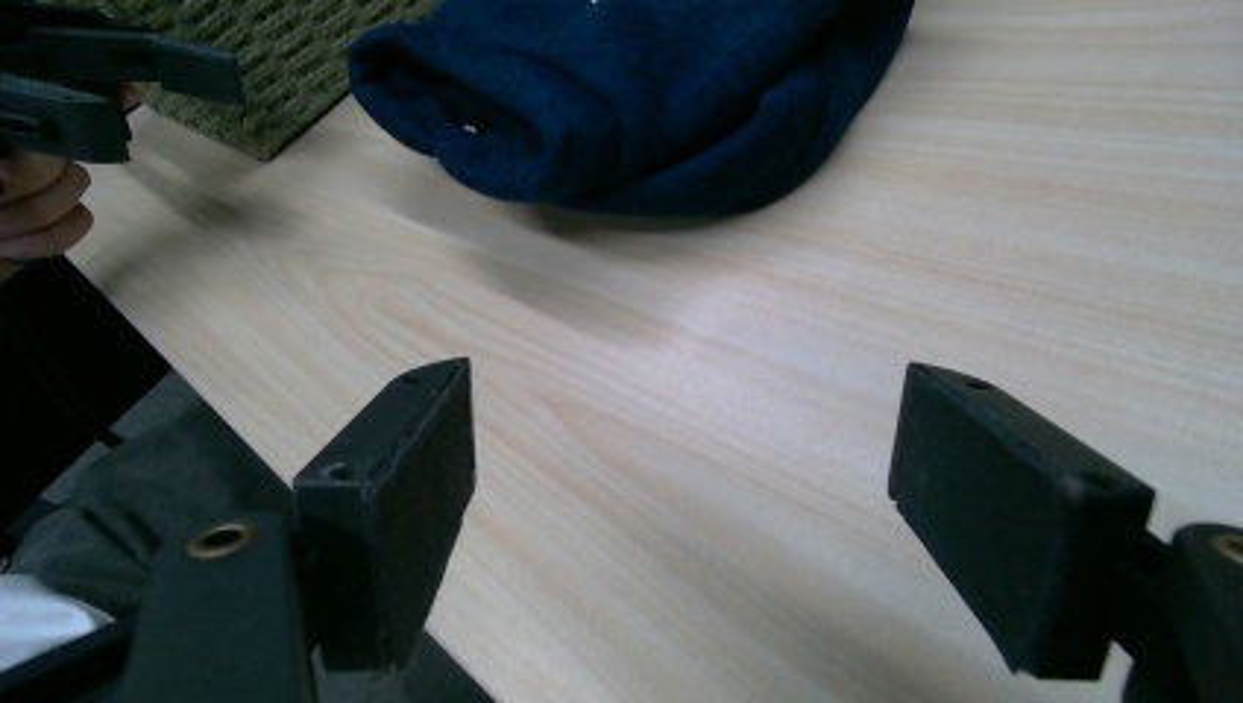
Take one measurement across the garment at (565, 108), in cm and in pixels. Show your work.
Real size ≈ 19.3 cm
Opposite edges: (364, 108), (860, 108)
Apparent size = 860 - 364 = 496 px
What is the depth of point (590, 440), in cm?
17.6
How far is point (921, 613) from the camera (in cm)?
12.2
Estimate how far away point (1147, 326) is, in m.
0.139
